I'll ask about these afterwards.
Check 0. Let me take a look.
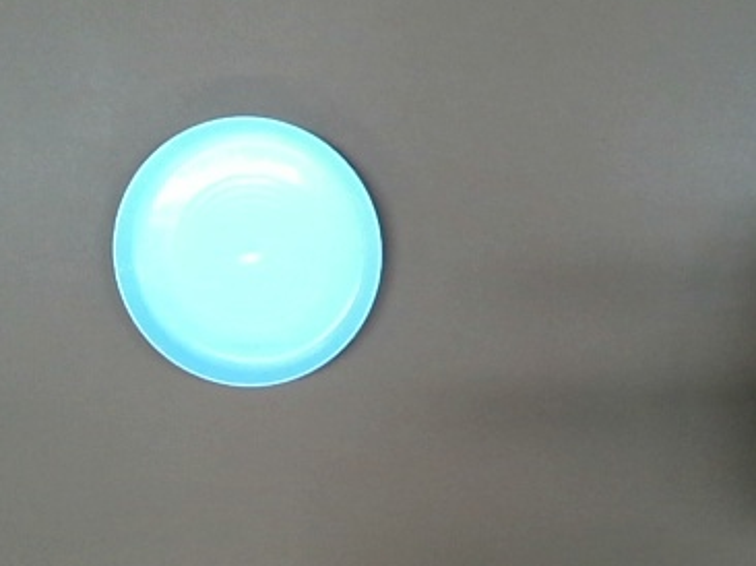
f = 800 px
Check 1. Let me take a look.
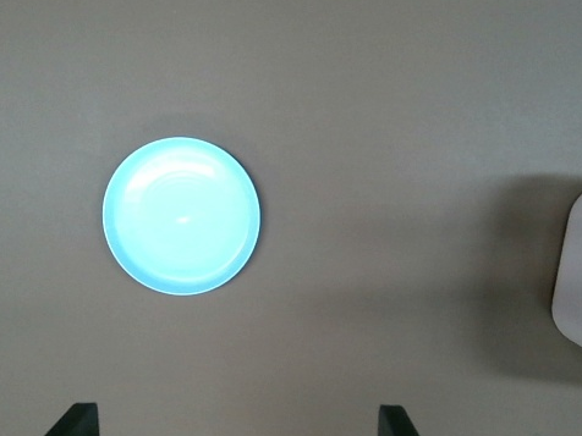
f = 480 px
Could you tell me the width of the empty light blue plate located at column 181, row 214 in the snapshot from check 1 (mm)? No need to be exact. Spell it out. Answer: one hundred eighty-nine millimetres
